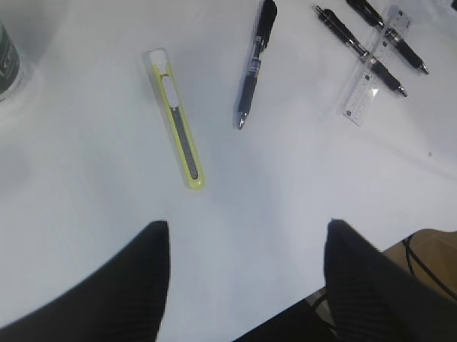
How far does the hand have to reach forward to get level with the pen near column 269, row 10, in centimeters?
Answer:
The fingertips would draw level with the pen near column 269, row 10 after a forward move of 30.2 cm.
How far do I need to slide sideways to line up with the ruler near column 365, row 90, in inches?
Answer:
Measured sideways from the fingers, the position of the ruler near column 365, row 90 is 5.3 in right.
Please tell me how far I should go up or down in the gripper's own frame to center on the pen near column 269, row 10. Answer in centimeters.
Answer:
For the arm to point straight at the pen near column 269, row 10, its up/down shift in the end effector's frame is 6.8 cm up.
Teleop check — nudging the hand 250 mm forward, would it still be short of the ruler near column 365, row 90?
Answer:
yes
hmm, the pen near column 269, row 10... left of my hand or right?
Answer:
In the photo, the pen near column 269, row 10 is found to the right of the gripper.
